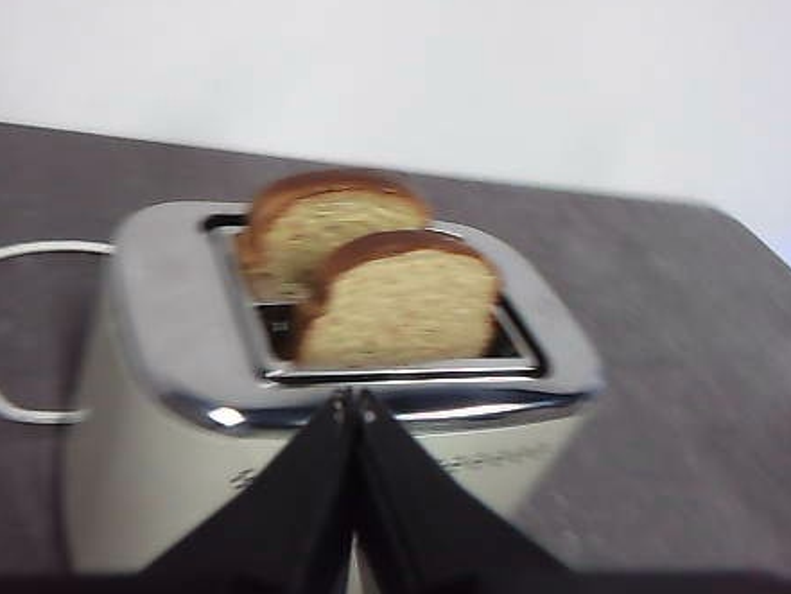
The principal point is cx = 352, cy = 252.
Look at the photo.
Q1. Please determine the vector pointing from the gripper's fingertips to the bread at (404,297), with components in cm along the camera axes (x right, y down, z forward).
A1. [2.4, -0.6, 24.3]

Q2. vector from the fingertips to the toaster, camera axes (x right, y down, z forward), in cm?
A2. [-6.4, 3.1, 19.6]

